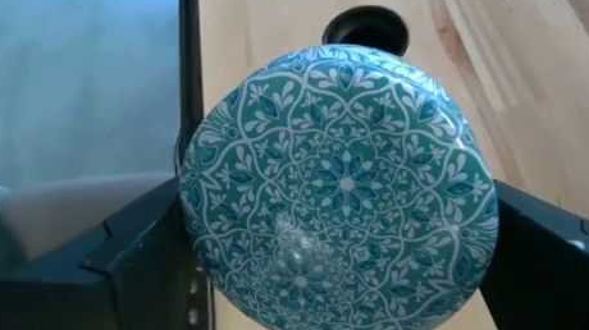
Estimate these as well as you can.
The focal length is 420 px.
From the fingertips, the distance to the blue patterned ball at (342, 189) comes to 34 millimeters.
